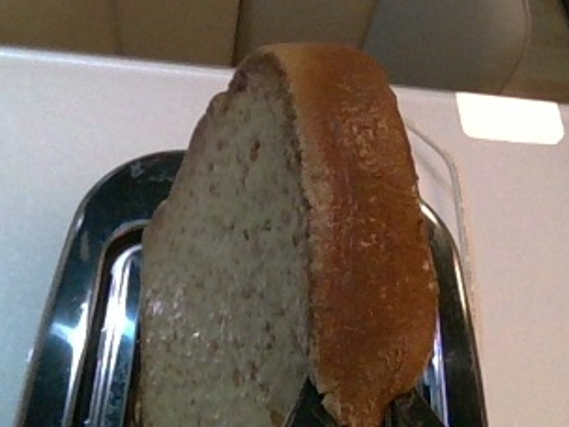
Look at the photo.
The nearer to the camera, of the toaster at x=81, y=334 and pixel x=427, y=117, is the toaster at x=81, y=334.
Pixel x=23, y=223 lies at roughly 19.3 inches from the camera.
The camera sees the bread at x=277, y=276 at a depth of 4.4 inches.
